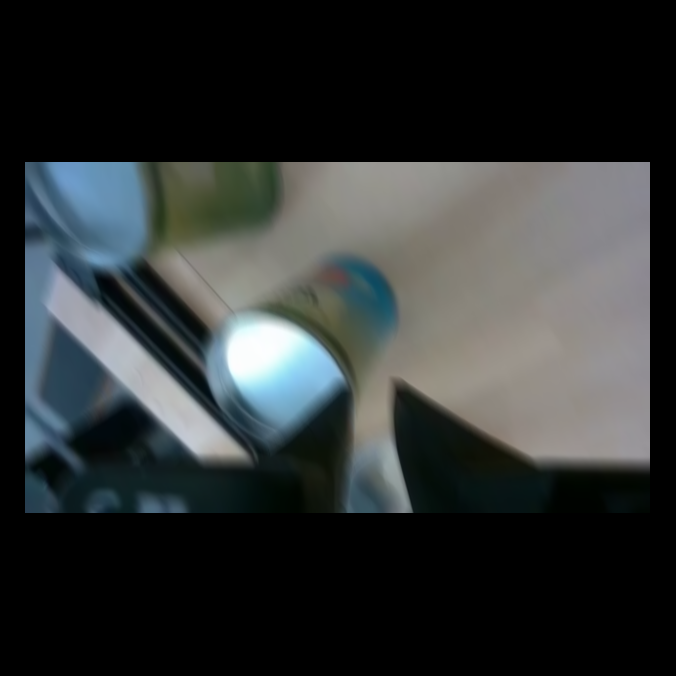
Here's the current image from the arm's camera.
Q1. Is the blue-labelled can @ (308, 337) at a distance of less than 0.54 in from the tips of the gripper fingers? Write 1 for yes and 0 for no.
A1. 0

